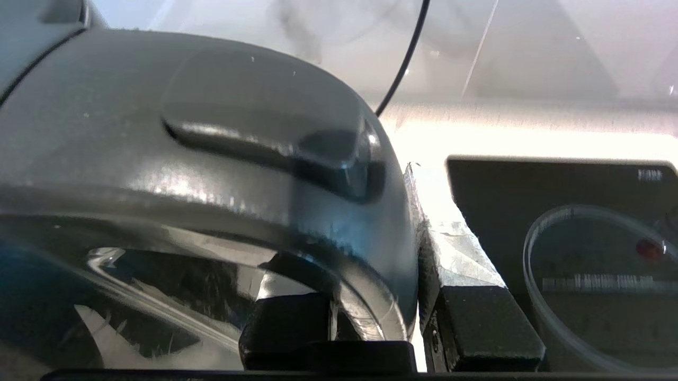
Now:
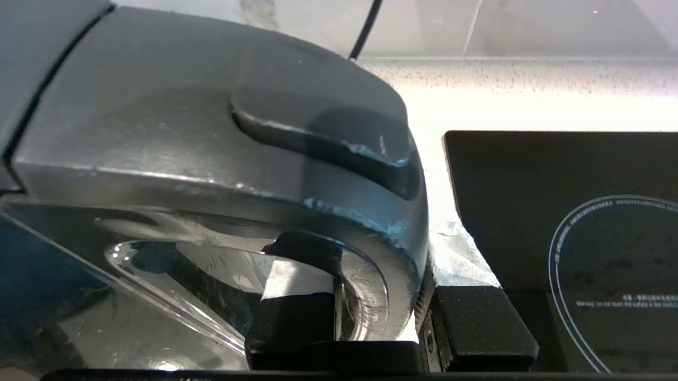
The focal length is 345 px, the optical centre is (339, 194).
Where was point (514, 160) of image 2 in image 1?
[500, 179]
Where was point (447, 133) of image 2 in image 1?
[449, 158]
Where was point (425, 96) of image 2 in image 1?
[430, 128]
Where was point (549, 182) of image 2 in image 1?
[527, 196]
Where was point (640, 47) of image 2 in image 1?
[593, 96]
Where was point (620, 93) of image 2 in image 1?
[581, 128]
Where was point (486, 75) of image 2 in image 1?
[479, 113]
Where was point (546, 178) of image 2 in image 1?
[525, 193]
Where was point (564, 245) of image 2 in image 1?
[537, 244]
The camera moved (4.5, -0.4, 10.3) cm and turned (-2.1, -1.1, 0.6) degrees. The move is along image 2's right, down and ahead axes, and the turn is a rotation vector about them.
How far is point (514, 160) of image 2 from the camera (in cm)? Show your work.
Match in image 1: (500, 179)
Lens distortion: small
Without the rotation = (500, 179) rotated by (2.1, 1.1, -0.6) degrees = (508, 164)
Disparity in x = 508 - 514 = -6 px, too small to triangulate
Depth: about 36.1 cm
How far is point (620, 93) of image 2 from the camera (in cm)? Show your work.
Match in image 1: (581, 128)
Lens distortion: small
Without the rotation = (581, 128) rotated by (2.1, 1.1, -0.6) degrees = (592, 111)
Disparity in x = 592 - 620 = -28 px
Pixels from centre = 592 - 339 = 253 px
Depth = (focal length * move right - pixels from centre * move ahead) / disparity = (345 * 4.5 - 253 * 10.3) / (-28) = (1552.5 - 2605.9) / (-28) = -1053.4 / (-28) = 37.6 cm
